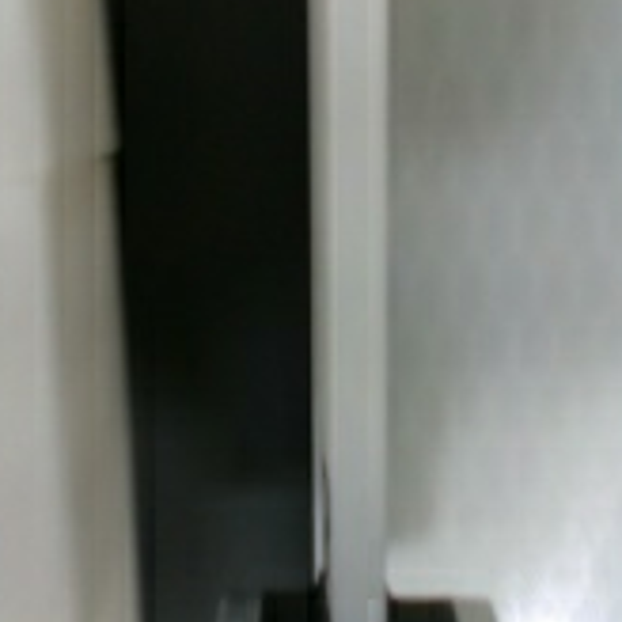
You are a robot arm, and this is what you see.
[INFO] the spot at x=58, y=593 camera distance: 2.9 in
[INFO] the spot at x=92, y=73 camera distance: 3.7 in
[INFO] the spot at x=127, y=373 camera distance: 4.1 in
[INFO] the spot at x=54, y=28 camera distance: 3.1 in
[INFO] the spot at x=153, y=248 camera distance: 4.0 in
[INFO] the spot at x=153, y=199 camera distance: 4.0 in
